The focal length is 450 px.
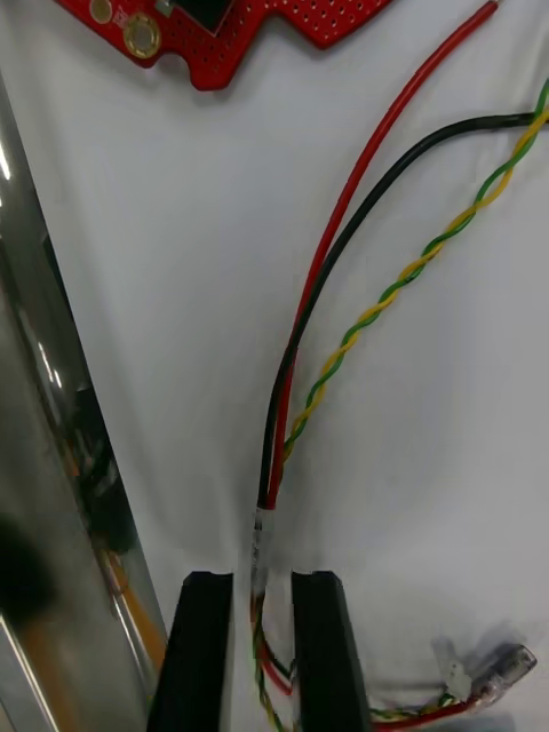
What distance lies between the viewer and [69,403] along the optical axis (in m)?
0.099

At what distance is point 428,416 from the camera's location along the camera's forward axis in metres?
0.093

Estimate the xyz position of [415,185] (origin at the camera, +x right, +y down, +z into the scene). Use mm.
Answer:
(27, -32, 80)

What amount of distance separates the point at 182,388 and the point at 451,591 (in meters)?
0.080

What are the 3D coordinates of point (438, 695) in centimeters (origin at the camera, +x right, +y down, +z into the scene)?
(4.6, 8.7, 11.8)

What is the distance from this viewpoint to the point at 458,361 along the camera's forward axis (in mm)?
89

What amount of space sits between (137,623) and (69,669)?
18 mm

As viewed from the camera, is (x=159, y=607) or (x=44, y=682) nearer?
(x=44, y=682)

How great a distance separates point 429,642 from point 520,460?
0.055 metres

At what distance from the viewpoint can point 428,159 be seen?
78mm

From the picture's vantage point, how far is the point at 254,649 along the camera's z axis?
0.117 meters

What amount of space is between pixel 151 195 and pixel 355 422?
2.40 inches

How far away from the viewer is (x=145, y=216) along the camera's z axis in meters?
0.087

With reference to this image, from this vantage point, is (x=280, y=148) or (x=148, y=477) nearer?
(x=280, y=148)

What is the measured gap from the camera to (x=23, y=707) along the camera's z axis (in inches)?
3.83

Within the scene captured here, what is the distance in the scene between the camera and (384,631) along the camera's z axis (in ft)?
0.372

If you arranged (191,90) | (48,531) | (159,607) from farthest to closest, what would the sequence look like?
1. (159,607)
2. (48,531)
3. (191,90)

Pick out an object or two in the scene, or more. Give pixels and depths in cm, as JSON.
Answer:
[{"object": "board", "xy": [217, 29], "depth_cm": 7.0}, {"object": "small connector", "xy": [493, 668], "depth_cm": 11.3}]
